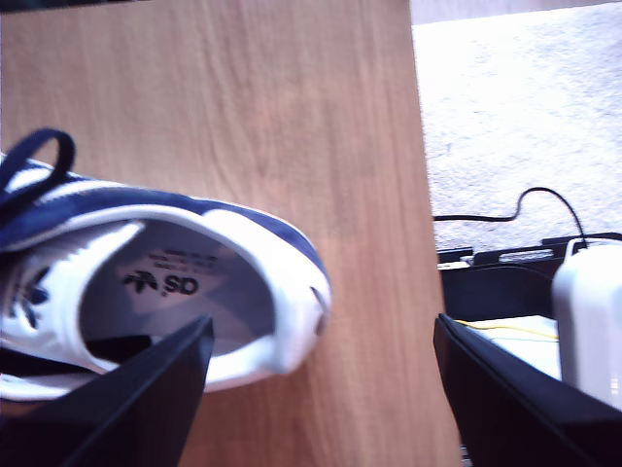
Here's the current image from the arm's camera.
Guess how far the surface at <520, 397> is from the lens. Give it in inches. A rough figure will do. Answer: 3
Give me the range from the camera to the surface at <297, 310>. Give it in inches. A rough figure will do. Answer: 7
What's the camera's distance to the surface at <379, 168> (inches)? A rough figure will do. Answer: 10
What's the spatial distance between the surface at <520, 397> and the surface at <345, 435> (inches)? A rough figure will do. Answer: 7
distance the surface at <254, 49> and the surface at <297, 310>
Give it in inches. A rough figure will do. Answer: 6
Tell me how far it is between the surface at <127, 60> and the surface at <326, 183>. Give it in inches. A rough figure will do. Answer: 5
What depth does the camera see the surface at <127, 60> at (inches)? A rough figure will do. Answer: 9
